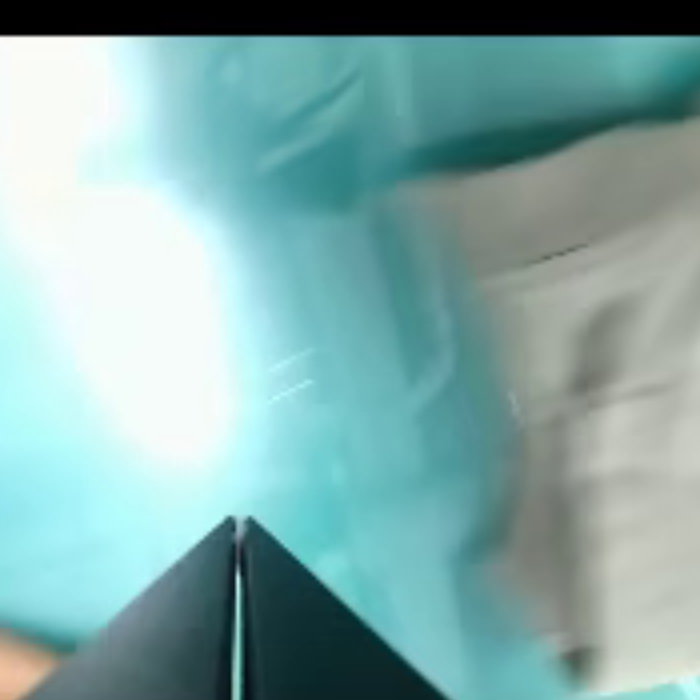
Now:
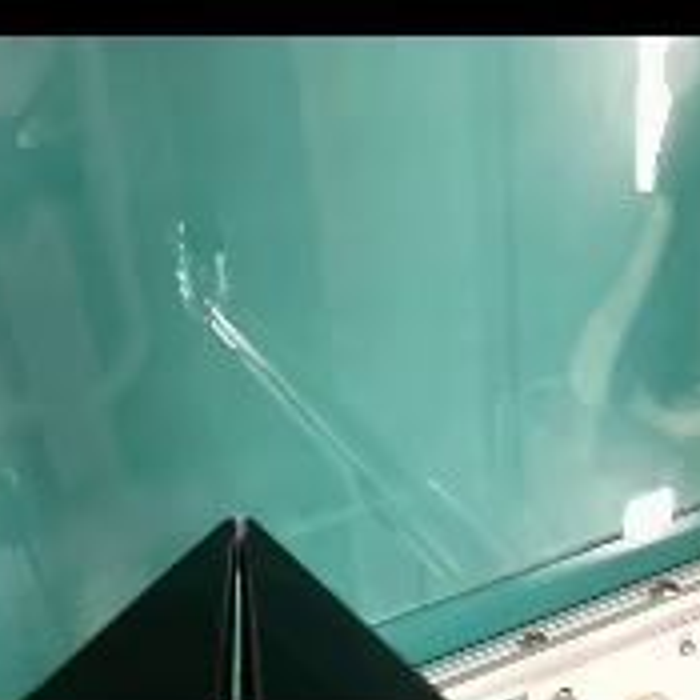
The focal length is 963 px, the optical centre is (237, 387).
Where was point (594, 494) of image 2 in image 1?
out of view
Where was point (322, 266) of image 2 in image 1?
out of view
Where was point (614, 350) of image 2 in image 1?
out of view
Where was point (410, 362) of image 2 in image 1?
out of view
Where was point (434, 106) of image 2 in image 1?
out of view
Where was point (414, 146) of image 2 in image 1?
out of view
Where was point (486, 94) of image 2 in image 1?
out of view
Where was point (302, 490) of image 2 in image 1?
out of view
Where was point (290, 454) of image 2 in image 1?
out of view
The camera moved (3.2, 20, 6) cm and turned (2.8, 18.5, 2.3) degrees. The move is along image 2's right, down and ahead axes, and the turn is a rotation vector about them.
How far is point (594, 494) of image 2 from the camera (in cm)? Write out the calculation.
Same point in image 1: out of view, so can't triangulate
Estimated depth: about 40.1 cm
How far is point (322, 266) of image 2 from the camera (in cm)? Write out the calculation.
Same point in image 1: out of view, so can't triangulate
Estimated depth: about 31.6 cm
